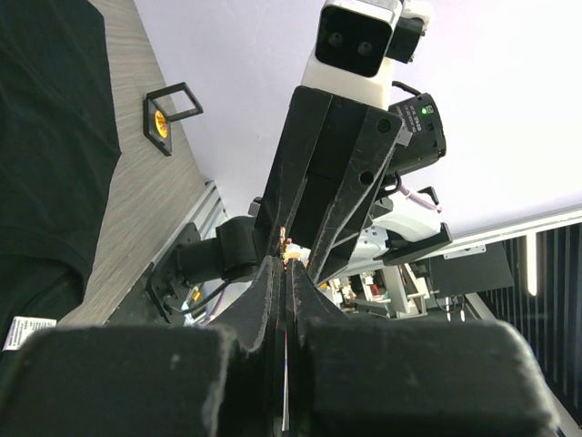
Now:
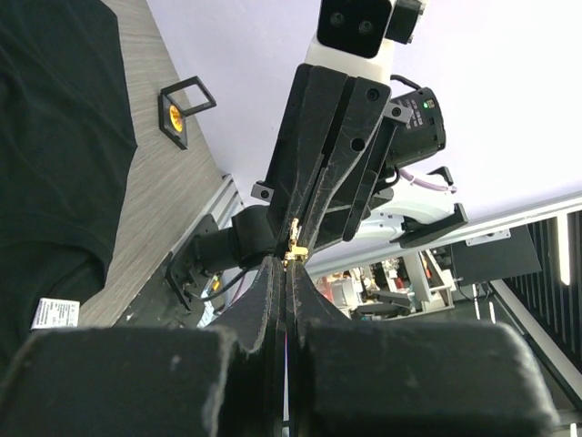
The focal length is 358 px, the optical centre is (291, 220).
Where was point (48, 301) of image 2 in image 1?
[22, 320]
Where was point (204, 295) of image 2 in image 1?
[184, 307]
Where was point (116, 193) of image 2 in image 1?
[98, 202]
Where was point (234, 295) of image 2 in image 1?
[213, 307]
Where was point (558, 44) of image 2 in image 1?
[536, 71]
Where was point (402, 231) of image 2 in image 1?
[386, 249]
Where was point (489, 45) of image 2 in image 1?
[473, 68]
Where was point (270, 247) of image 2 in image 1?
[253, 259]
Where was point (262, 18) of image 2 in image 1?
[252, 27]
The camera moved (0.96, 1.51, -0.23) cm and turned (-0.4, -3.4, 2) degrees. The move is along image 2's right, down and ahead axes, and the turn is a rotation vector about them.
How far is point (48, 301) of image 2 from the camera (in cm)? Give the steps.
In image 1: (22, 320)
Lens distortion: small
With the camera's turn undone = (22, 320) rotated by (0.4, 3.4, -2) degrees = (58, 322)
Disparity in y = 322 - 301 = 21 px
Pixels from centre = 322 - 220 = 102 px
Depth = (focal length * move down - pixels from centre * move ahead) / disparity = (358 * 1.51 - 102 * (-0.23)) / 21 = (540.58 - (-23.46)) / 21 = 564.04 / 21 = 26.9 cm
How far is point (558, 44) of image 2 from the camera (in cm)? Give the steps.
In image 1: (536, 71)
Lens distortion: small
With the camera's turn undone = (536, 71) rotated by (0.4, 3.4, -2) degrees = (564, 52)
Disparity in y = 52 - 44 = 8 px, too small to triangulate
Depth by eye: about 65.0 cm
